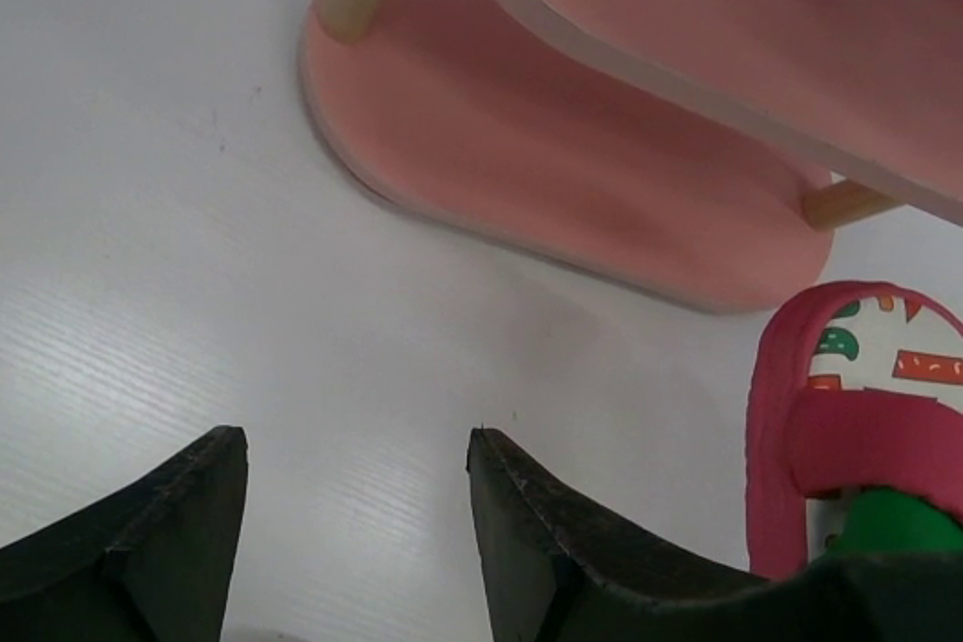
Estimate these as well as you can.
Give the distance from the end effector fingertips to the flip-flop at pixel (856, 402). (Unit: centimetres)
Answer:
Approximately 23.1 cm.
